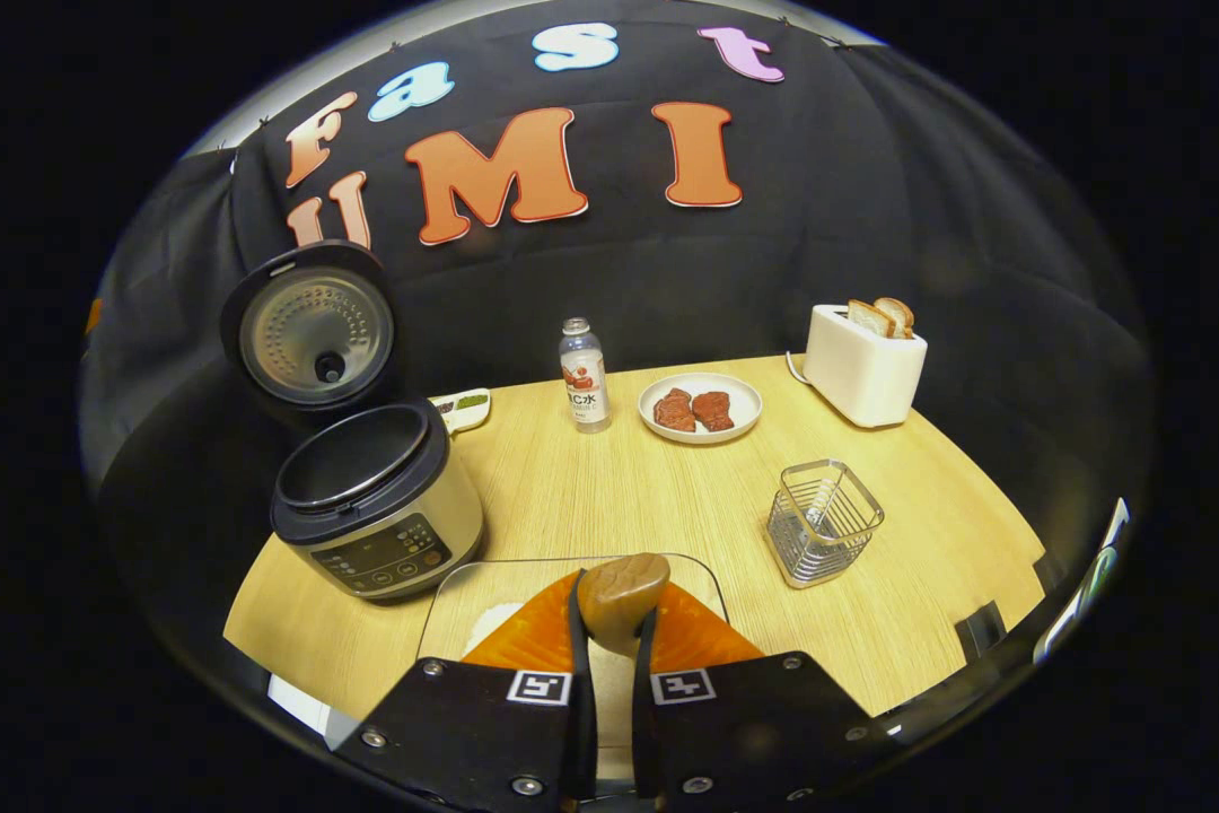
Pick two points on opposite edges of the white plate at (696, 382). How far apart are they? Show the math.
Real size ≈ 20.5 cm
Opposite edges: (638, 408), (761, 408)
Size in pixels = 761 - 638 = 123 px
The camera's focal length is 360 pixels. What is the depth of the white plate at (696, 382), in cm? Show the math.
Depth = focal length · real size / size in pixels = 360 · 20.5 / 123 = 60.0 cm
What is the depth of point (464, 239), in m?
0.625
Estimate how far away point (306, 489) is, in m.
0.287
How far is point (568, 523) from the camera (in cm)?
40.1
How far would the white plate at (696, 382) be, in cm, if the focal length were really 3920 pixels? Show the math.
Depth = focal length · real size / size in pixels = 3920 · 20.5 / 123 = 653.3 cm
